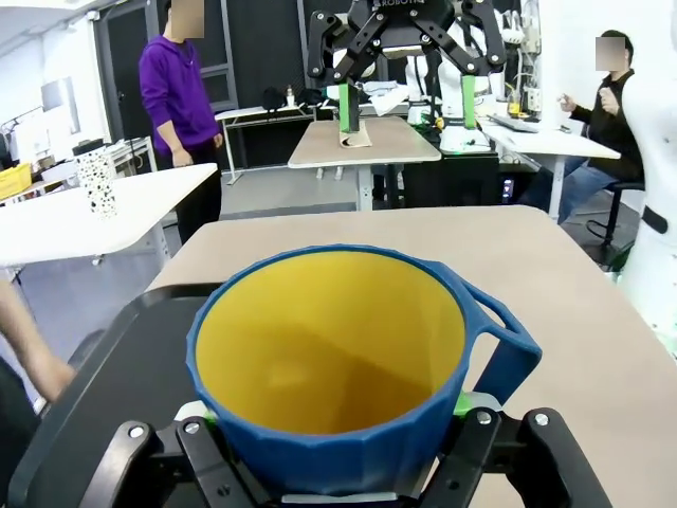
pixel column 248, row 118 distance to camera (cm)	374.2
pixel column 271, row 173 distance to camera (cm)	414.9
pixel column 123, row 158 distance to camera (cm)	349.1
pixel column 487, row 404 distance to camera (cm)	10.3
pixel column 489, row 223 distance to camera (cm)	56.1
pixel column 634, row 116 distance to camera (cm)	42.3
